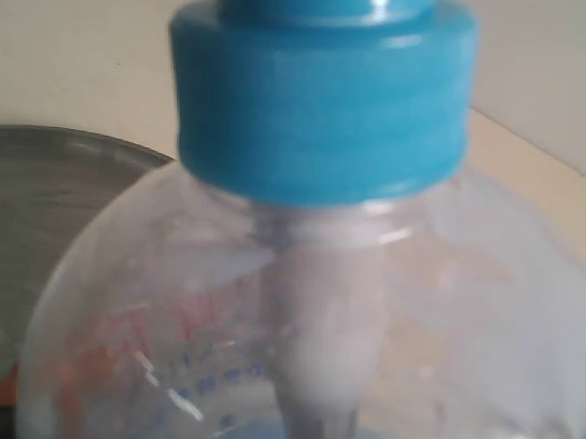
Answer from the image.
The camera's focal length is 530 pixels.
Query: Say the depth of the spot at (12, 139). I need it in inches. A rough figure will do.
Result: The spot at (12, 139) sits about 12 in away.
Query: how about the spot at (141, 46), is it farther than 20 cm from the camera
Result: yes
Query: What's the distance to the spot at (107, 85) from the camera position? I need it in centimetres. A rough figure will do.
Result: 37 cm, roughly.
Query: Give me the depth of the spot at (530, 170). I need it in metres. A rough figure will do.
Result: I'd say 0.43 m.
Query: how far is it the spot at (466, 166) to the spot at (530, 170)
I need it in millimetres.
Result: Roughly 61 mm in a straight line.
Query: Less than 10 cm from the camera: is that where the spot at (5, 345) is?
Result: no
